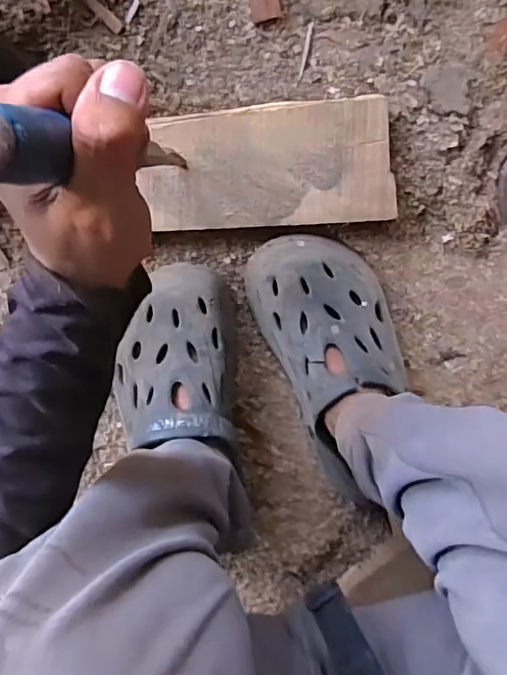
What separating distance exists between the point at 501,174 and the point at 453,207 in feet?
0.19

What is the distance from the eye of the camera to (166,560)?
0.842 ft

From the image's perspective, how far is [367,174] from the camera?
49.3cm

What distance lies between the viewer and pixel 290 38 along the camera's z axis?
1.608ft

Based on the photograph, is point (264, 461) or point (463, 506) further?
point (264, 461)

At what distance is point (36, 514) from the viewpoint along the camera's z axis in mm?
277

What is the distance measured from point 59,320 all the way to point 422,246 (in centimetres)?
40.9

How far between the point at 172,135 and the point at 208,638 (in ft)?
1.31

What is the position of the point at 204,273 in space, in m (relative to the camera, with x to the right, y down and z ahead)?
(-0.046, -0.061, 0.503)

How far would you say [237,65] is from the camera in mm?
496

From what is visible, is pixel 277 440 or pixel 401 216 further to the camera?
pixel 277 440

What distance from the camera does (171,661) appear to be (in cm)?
19.0

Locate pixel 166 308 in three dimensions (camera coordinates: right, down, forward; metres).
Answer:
(-0.081, -0.029, 0.506)

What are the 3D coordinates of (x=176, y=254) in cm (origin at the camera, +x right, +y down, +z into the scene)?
(-7.7, -8.5, 53.7)

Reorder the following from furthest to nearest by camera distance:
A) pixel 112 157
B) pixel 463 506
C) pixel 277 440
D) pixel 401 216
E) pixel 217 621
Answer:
pixel 277 440, pixel 401 216, pixel 463 506, pixel 217 621, pixel 112 157

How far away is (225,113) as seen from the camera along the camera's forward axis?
478 millimetres

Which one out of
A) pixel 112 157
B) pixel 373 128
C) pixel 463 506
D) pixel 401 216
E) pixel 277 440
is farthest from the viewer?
pixel 277 440

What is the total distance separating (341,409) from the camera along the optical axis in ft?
1.64

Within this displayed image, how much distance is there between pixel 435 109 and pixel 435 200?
0.282ft

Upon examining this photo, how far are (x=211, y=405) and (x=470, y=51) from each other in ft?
1.34

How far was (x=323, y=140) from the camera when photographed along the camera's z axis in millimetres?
485

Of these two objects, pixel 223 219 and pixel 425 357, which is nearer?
pixel 223 219

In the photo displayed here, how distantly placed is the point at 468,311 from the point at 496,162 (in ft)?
0.49
